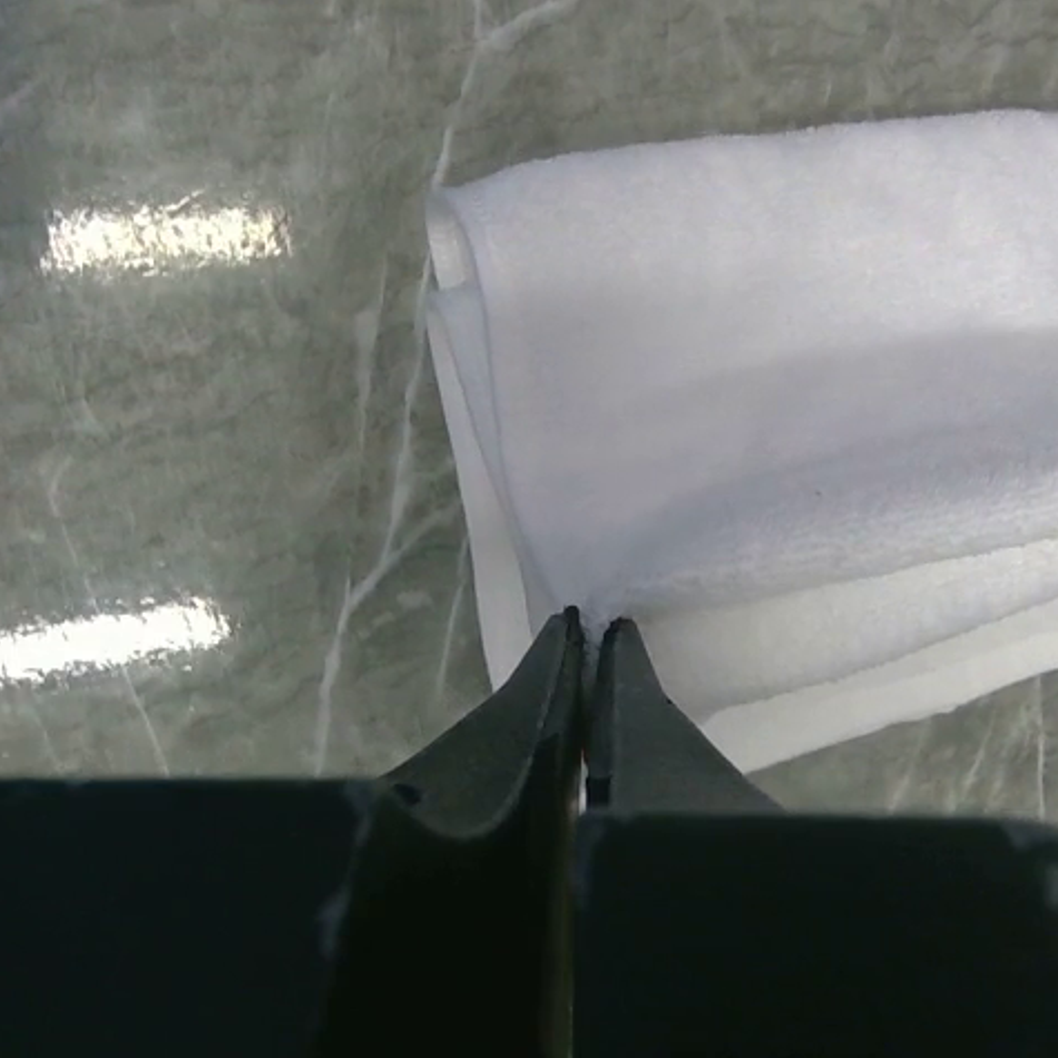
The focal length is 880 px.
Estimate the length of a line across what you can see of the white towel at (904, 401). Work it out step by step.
Real size ≈ 18.3 cm
Edges: (879, 123), (932, 711)
Size in pixels = sqrt((932 - 879)^2 + (711 - 123)^2) = 590 px
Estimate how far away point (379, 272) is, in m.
0.219
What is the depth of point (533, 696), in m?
0.105
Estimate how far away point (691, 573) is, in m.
0.164
